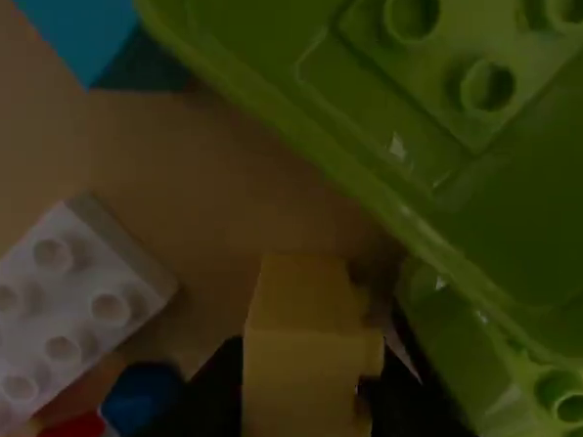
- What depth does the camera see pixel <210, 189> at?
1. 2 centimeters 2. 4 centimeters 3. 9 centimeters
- 3. 9 centimeters
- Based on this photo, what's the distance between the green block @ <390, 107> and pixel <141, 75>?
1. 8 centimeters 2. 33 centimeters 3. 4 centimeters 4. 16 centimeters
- 3. 4 centimeters
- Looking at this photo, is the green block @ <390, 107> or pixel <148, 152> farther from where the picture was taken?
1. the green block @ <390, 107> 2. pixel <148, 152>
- 2. pixel <148, 152>
